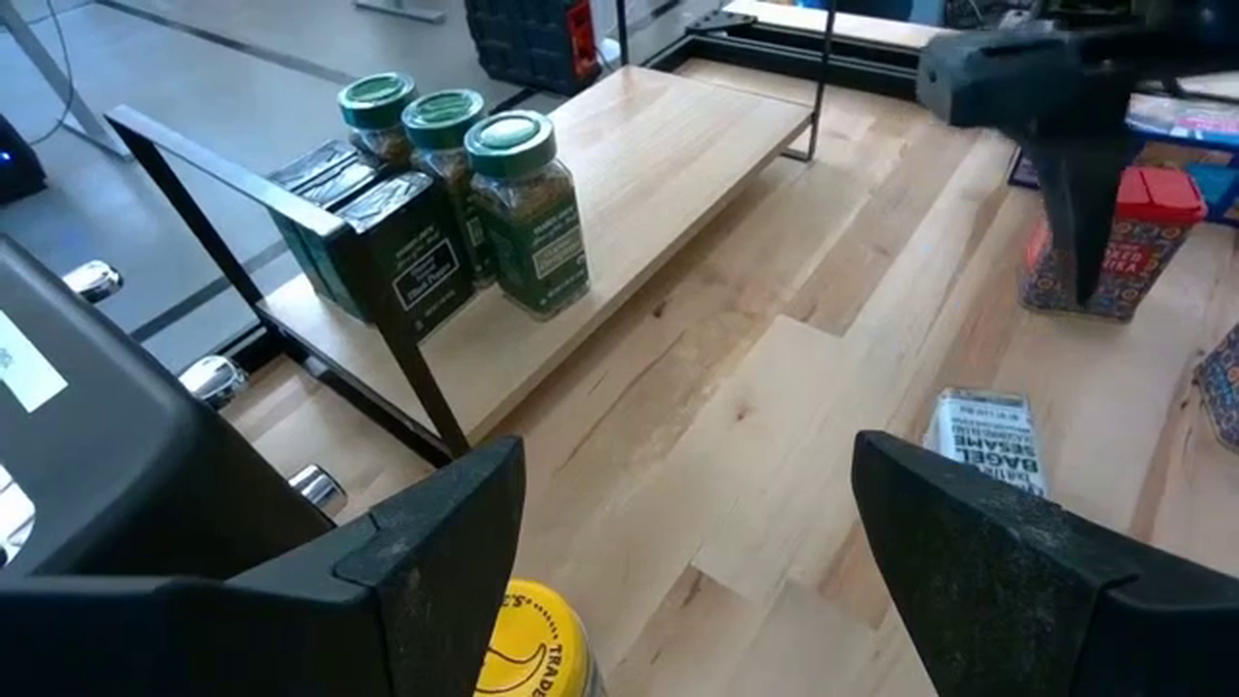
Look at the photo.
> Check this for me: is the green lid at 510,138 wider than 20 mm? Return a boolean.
true
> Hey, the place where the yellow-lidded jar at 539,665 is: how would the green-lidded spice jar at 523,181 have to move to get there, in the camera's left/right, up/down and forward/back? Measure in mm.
right 25, down 178, back 131
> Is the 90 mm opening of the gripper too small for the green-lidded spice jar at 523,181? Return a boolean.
false
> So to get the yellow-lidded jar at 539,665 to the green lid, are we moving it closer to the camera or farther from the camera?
farther
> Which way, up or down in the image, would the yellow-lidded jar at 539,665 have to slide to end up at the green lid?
up
